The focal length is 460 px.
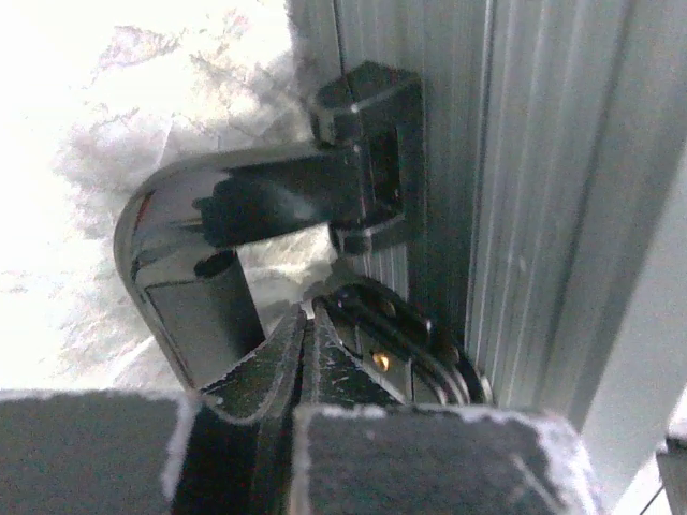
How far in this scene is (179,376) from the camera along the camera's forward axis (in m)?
0.126

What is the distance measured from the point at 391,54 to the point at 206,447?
0.075 meters

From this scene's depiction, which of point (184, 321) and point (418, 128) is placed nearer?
point (418, 128)

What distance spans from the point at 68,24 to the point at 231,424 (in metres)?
0.085

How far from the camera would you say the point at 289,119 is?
0.407ft

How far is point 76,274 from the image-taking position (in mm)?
106

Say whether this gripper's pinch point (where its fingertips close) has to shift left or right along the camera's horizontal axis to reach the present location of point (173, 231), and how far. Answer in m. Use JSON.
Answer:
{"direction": "left", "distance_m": 0.024}

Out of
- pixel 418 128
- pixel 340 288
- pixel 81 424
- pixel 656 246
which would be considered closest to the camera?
pixel 81 424

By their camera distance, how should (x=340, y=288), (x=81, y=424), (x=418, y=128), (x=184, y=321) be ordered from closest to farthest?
(x=81, y=424)
(x=418, y=128)
(x=184, y=321)
(x=340, y=288)

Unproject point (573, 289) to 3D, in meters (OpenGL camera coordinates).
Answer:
(0.038, -0.005, -0.077)

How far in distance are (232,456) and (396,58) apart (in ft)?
0.240

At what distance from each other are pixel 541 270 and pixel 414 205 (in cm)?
2.9

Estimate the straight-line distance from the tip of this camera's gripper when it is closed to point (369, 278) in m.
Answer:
0.027

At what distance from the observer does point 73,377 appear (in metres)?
0.117

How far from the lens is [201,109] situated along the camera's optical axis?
0.108 meters

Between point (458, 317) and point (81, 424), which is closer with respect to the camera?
point (81, 424)

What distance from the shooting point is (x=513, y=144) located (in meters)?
0.074

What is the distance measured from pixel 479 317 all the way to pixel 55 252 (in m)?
0.095

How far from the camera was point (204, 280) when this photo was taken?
10.3 cm

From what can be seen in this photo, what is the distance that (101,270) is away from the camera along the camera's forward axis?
0.110m

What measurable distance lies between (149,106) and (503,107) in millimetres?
74

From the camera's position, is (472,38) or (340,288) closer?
(472,38)

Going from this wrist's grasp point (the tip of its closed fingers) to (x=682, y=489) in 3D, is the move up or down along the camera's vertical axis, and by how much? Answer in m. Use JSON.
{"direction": "down", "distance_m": 0.037}

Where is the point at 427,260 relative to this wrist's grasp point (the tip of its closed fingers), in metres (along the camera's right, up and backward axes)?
(0.030, 0.018, 0.042)

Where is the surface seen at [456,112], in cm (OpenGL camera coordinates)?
(2.0, 2.5, -8.1)

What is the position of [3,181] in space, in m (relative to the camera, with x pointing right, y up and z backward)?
(-0.068, 0.015, -0.089)

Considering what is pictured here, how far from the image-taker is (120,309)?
0.384ft
